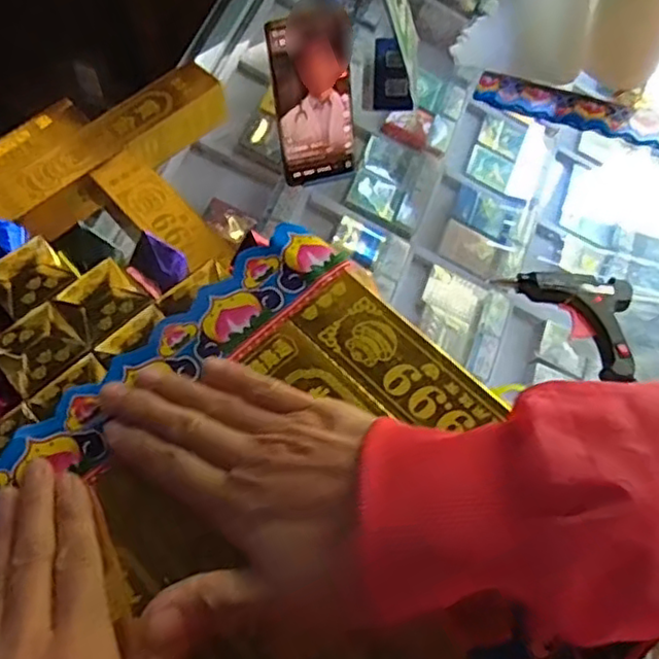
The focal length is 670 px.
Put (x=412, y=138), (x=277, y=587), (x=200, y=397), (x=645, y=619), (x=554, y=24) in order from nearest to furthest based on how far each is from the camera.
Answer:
(x=645, y=619) → (x=277, y=587) → (x=200, y=397) → (x=554, y=24) → (x=412, y=138)

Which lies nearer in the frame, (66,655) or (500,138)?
(66,655)

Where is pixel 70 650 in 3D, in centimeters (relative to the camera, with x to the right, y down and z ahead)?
(-9.6, 11.9, 23.6)

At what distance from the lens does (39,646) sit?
0.236 m

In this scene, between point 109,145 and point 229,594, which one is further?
point 109,145

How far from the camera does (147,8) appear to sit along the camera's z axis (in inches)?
40.50

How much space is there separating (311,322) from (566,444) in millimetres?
152

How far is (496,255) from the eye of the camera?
2.762 feet

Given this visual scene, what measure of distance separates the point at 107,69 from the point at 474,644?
4.364 ft

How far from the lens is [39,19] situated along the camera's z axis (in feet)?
4.245

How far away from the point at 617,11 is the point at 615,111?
95 millimetres

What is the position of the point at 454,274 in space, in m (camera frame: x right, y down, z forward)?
(0.147, -0.064, 0.810)

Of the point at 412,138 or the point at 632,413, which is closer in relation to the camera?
the point at 632,413

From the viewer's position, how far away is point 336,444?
10.63 inches

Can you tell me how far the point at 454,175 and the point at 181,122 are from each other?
40.5 cm

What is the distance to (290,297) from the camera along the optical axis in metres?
0.351

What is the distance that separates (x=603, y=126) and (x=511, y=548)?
2.066 ft

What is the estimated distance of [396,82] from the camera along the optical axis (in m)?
0.749

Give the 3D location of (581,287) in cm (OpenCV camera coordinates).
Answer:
(22.4, -3.6, 62.0)

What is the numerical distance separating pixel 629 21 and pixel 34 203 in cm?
59.8

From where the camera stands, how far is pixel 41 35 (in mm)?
1313

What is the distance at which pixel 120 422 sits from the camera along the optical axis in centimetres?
30.8

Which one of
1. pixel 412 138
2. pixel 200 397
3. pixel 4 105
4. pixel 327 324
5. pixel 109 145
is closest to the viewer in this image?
pixel 200 397
